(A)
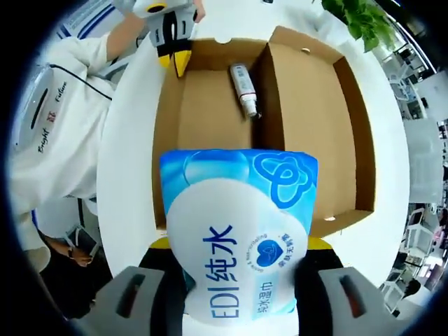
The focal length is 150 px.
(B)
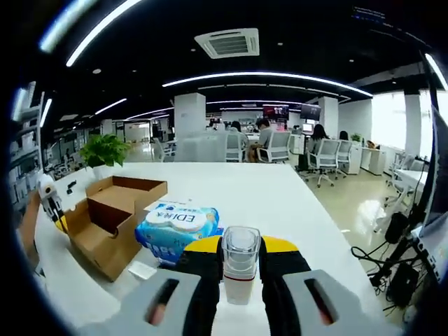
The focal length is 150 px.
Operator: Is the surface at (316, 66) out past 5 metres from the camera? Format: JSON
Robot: {"result": false}
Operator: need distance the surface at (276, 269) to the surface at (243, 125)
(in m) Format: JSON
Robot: {"result_m": 5.100}
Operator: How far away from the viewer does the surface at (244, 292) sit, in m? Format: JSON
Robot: {"result_m": 0.109}
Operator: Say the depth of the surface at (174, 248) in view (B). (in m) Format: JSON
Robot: {"result_m": 0.197}
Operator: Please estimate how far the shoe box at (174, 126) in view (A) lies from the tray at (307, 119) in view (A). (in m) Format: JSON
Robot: {"result_m": 0.202}
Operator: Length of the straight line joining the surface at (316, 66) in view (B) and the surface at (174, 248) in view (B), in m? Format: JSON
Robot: {"result_m": 4.114}
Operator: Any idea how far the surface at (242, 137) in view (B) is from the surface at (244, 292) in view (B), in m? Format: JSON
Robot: {"result_m": 2.971}
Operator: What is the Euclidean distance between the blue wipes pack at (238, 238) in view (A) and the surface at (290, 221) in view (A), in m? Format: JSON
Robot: {"result_m": 0.026}
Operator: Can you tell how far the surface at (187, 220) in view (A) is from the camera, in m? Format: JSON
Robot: {"result_m": 0.061}
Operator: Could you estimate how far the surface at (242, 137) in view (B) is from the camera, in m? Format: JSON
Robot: {"result_m": 2.968}
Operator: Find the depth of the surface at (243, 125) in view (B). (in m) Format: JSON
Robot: {"result_m": 4.901}
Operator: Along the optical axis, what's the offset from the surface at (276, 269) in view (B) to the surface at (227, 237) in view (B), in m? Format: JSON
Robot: {"result_m": 0.039}
